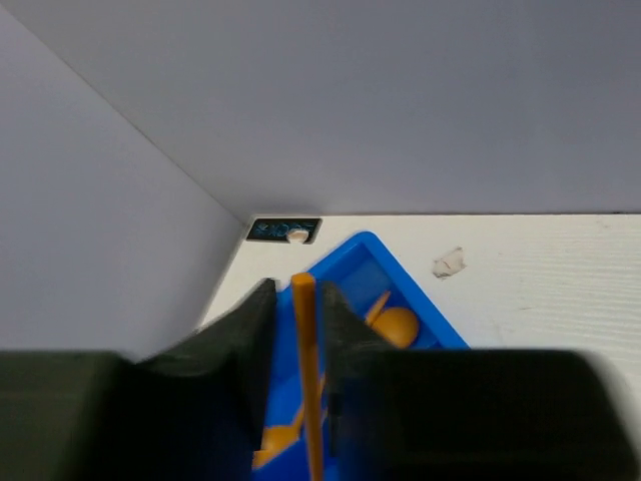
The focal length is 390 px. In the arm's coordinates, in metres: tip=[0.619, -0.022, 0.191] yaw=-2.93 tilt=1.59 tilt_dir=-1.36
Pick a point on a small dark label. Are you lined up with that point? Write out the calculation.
Small dark label: at (265, 229)
Spot straight below the gripper: (430, 417)
Error right in the picture ≈ -0.158 m
Error up in the picture ≈ 0.240 m
Picture right, in the arm's axes = (cos(yaw), sin(yaw)) = (cos(-2.93), sin(-2.93)) = (-0.978, -0.210)
Picture up, in the arm's axes = (-sin(yaw), cos(yaw)) = (0.210, -0.978)
Move = error right * picture right + error up * picture up = -0.158 * (-0.978, -0.210) + 0.240 * (0.210, -0.978) = (0.205, -0.202) m
Goal = tip + move = (0.619, -0.022) + (0.205, -0.202) = (0.824, -0.224) m
Distance to move = sqrt(0.205^2 + (-0.202)^2) = 0.288 m
Lined up (within 0.02 m)? 0.288 >= 0.02, so no
